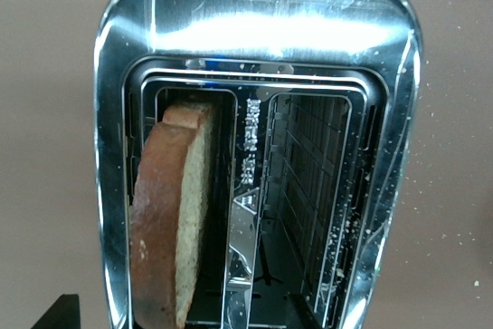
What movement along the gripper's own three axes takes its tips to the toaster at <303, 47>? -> Right 5.1 centimeters / up 11.4 centimeters / back 0.7 centimeters
